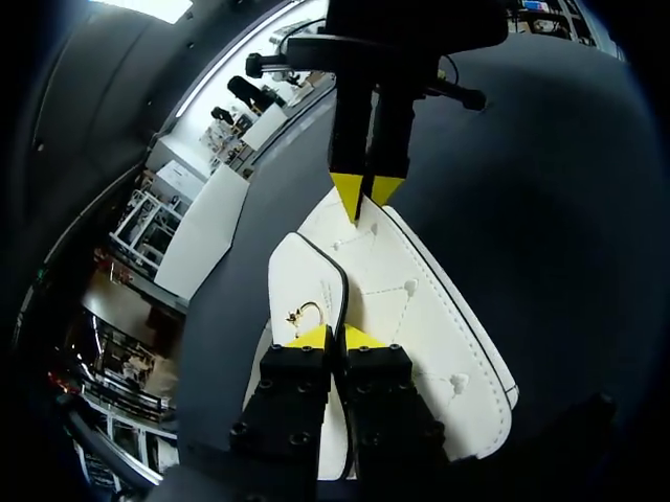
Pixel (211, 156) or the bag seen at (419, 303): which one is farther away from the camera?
Pixel (211, 156)

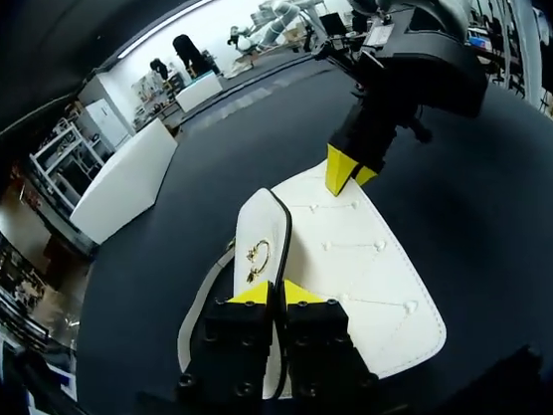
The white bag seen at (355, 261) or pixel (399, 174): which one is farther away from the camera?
Pixel (399, 174)

